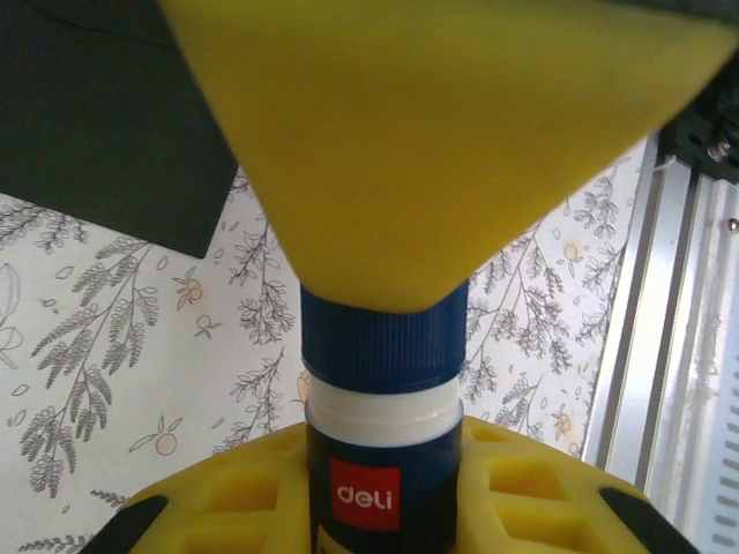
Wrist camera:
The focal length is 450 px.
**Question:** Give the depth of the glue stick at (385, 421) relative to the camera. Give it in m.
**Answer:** about 0.061 m

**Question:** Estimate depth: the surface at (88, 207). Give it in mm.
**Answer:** about 186 mm

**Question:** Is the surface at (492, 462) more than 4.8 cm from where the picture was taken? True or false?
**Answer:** true

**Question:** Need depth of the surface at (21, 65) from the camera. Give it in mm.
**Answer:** about 184 mm

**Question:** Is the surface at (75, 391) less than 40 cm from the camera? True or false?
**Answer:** true

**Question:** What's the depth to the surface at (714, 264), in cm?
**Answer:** about 28.9 cm

